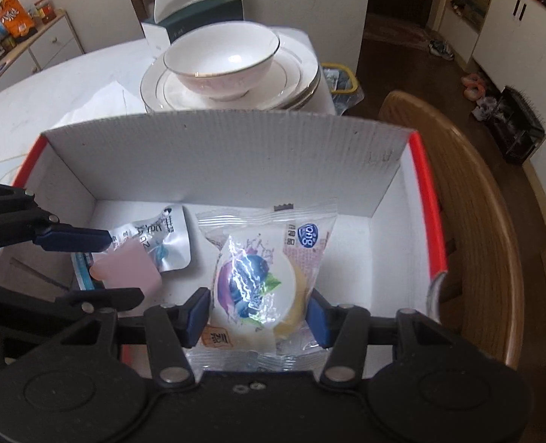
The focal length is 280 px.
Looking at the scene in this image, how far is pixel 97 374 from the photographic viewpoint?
0.152 ft

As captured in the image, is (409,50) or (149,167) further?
(409,50)

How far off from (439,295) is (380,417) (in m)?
0.09

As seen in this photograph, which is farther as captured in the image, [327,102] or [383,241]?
[327,102]

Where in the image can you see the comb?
(129,269)

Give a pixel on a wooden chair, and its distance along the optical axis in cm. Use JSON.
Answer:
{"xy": [472, 204], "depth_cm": 24.1}

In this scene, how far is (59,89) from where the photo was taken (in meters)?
0.39

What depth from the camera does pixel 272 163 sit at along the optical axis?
0.19m

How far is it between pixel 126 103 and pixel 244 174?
0.26 m

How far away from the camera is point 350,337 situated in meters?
0.07

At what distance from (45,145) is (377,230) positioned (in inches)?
11.17

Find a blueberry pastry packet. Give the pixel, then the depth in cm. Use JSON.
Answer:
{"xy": [261, 284], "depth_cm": 12.5}

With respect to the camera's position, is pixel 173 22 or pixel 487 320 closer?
pixel 487 320

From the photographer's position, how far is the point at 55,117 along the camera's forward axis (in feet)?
1.12

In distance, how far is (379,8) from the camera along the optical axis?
1949mm

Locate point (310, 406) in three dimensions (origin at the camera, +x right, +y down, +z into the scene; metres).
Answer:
(0.008, 0.037, 0.047)

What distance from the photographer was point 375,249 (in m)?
0.22

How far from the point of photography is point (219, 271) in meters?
0.13

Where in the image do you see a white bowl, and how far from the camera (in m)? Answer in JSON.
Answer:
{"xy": [223, 61], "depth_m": 0.269}

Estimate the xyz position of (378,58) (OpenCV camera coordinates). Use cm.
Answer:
(77.7, -117.9, 168.3)

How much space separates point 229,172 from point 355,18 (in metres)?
1.13
